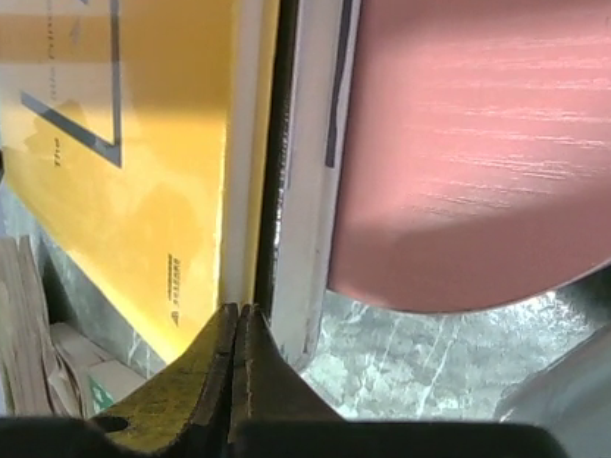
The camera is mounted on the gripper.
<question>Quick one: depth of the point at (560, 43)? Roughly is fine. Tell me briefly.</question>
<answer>The range from the camera to the point at (560, 43) is 11 centimeters.</answer>
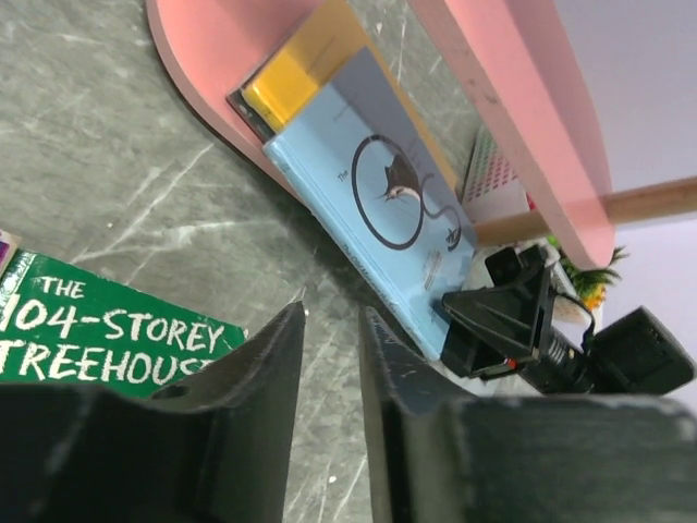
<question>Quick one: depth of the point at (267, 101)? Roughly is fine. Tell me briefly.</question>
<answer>The range from the camera to the point at (267, 101) is 27 centimeters.</answer>
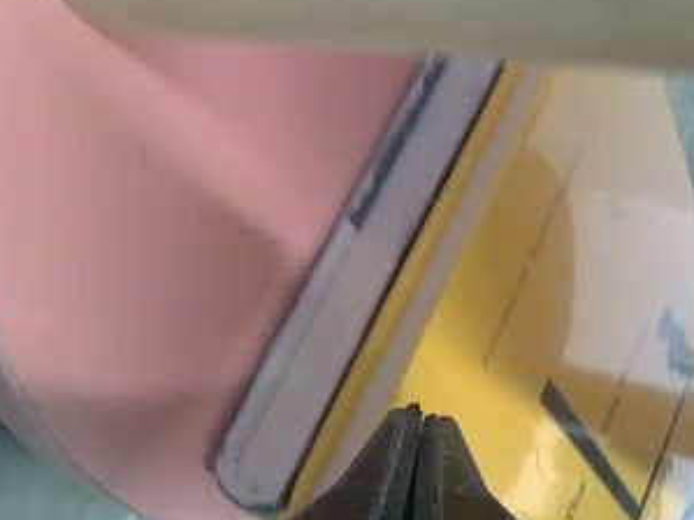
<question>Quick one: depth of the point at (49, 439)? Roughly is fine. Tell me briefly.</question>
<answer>The range from the camera to the point at (49, 439) is 16 centimeters.</answer>
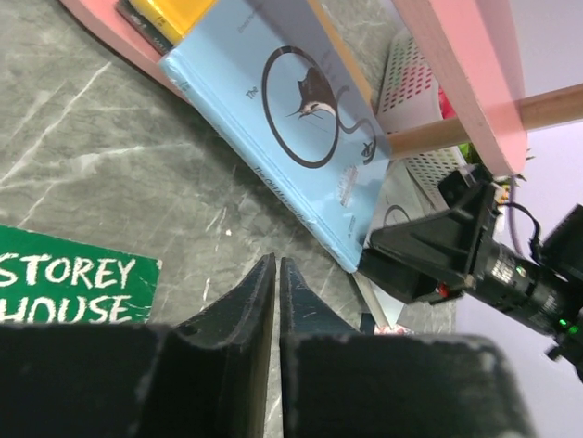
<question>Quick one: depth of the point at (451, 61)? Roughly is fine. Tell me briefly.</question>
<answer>The range from the camera to the point at (451, 61) is 20 centimeters.</answer>
